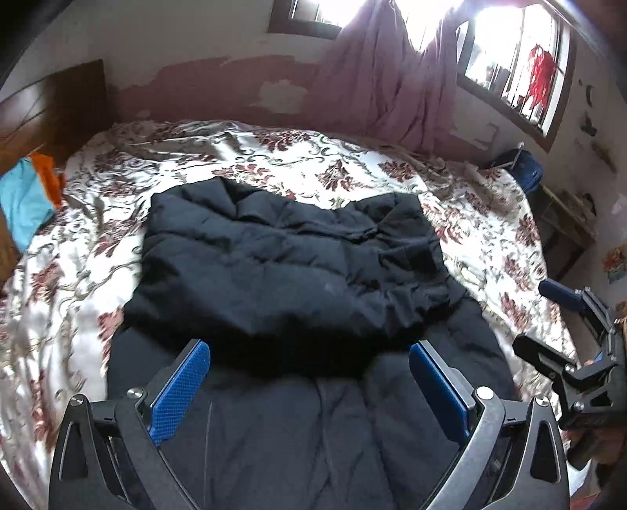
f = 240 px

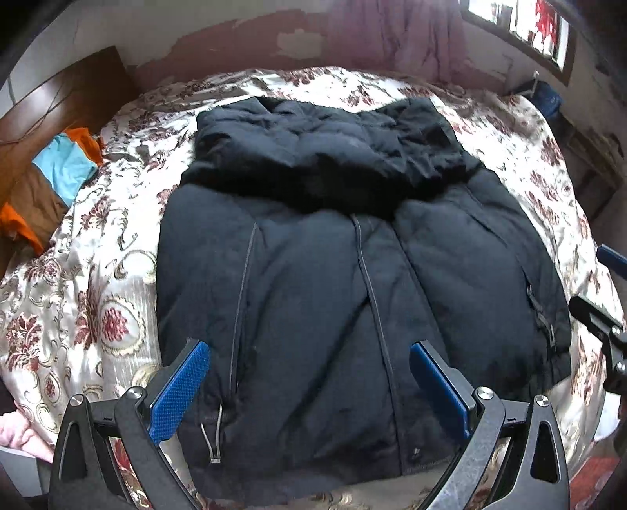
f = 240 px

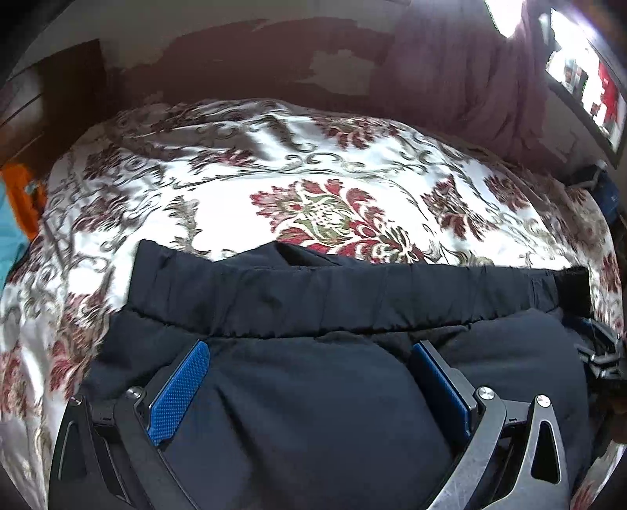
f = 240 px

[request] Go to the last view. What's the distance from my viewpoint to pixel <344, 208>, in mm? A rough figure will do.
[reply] 244mm
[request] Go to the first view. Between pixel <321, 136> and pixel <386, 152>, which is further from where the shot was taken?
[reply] pixel <386, 152>
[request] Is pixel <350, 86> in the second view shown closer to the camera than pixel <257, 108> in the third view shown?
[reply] no
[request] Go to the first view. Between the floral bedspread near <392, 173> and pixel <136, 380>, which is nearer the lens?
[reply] pixel <136, 380>
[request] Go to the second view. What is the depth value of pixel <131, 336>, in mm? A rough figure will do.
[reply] 190mm
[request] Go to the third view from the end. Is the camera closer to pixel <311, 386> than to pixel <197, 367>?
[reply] no
